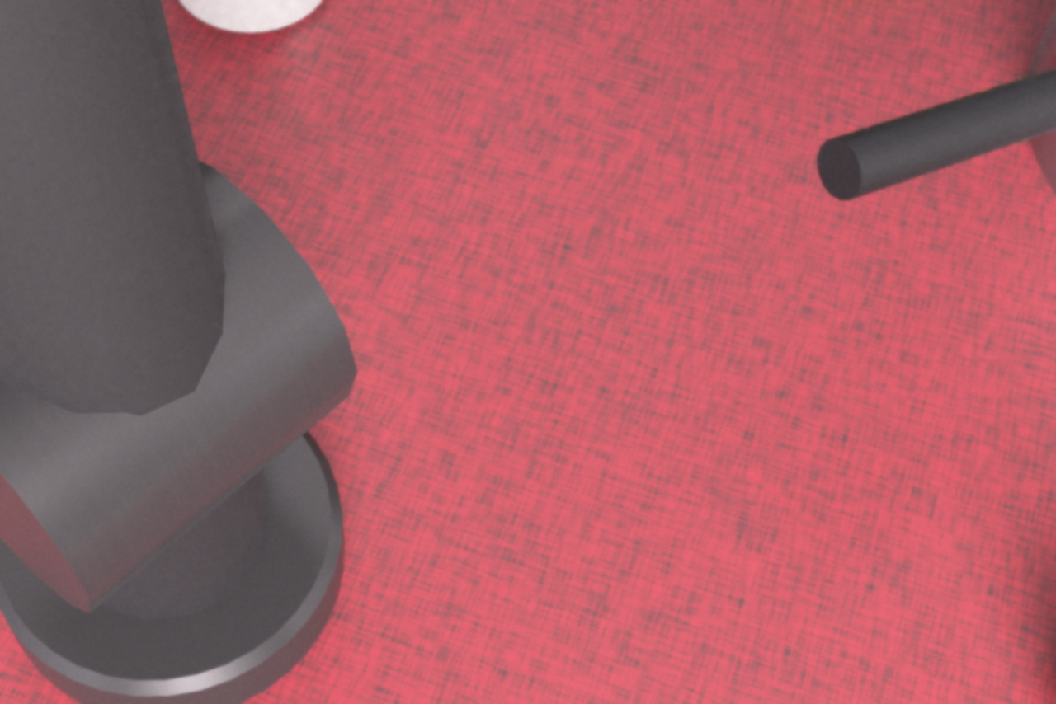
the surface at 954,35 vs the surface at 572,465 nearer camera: the surface at 572,465
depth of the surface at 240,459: 18.2 in
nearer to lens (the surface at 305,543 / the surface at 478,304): the surface at 305,543
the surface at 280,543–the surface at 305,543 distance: 0.3 in
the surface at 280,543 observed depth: 22.3 in
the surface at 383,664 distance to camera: 22.9 in
